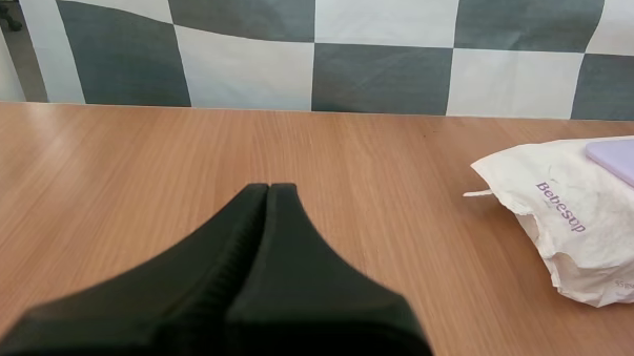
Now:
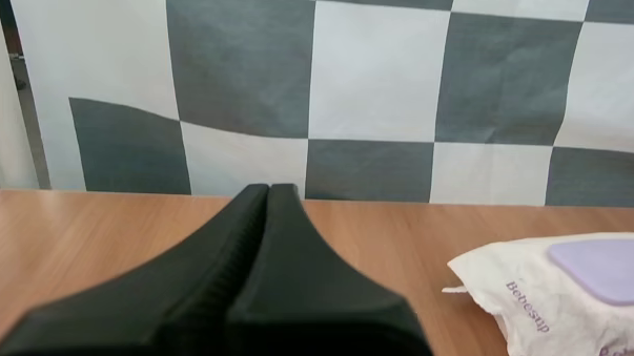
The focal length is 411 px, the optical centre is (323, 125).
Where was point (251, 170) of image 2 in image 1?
[253, 80]
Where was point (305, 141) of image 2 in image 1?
[311, 45]
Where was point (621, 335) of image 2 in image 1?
out of view
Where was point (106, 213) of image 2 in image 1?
[97, 124]
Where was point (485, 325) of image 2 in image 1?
[509, 230]
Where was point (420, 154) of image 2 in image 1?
[437, 62]
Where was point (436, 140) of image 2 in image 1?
[456, 45]
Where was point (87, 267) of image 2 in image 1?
[77, 174]
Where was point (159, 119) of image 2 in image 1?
[151, 22]
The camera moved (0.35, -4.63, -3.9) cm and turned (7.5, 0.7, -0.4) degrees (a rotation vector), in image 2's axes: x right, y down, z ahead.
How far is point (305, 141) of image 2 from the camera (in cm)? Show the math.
Match in image 1: (311, 45)
Lens distortion: small
With the camera's turn undone = (311, 45) rotated by (-7.5, -0.7, 0.4) degrees = (307, 100)
Parallax in y = 100 - 141 = -41 px
Pixels from centre = 100 - 125 = -25 px
Depth = (focal length * move down - pixels from centre * move ahead) / parallax = (411 * (-4.63) - (-25) * (-3.9)) / (-41) = (-1902.93 - 97.5) / (-41) = -2000.43 / (-41) = 48.8 cm
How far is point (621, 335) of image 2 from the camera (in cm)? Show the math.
Match in image 1: out of view, so can't triangulate
Depth ~ 26.6 cm
